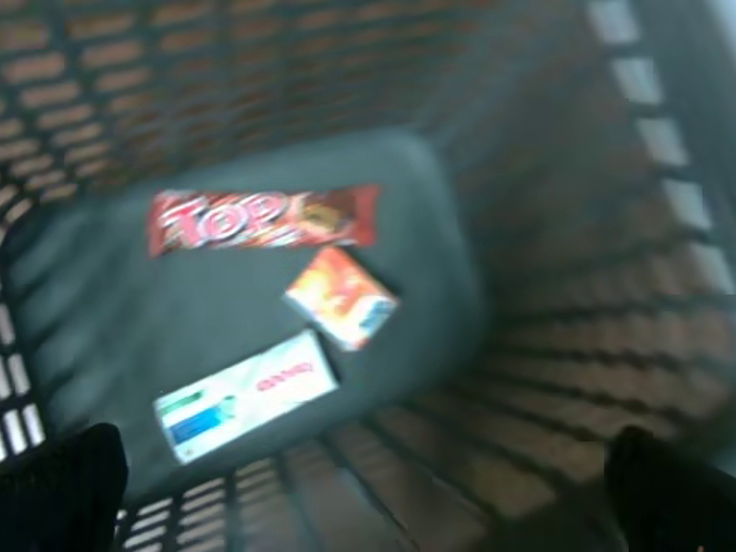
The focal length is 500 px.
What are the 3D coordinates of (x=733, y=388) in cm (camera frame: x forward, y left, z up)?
(24.3, -17.9, -5.5)

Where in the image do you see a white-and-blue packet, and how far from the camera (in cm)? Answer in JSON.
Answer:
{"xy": [244, 400], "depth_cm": 37.1}

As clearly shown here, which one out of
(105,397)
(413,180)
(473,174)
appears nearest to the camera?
(105,397)

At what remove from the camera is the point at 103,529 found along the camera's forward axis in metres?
0.09

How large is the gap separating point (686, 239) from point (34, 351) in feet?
1.39

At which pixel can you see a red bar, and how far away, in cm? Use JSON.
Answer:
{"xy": [264, 220], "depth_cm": 39.6}

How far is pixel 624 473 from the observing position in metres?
0.09

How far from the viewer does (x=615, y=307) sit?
1.036 feet

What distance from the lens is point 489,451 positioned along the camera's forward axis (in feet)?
0.90

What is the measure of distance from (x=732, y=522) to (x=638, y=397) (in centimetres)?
23.9

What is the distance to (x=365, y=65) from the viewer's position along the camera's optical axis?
0.33 meters

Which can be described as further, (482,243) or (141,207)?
(482,243)

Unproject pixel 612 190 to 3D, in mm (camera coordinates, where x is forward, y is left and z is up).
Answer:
(302, -148, 52)

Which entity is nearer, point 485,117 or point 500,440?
point 500,440

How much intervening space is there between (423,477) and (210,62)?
0.837ft

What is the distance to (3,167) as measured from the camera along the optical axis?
297mm

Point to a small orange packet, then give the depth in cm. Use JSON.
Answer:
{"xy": [339, 299], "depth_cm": 39.3}

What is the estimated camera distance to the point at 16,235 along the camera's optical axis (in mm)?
355

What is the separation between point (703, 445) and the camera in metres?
0.23

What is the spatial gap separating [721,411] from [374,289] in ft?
0.78
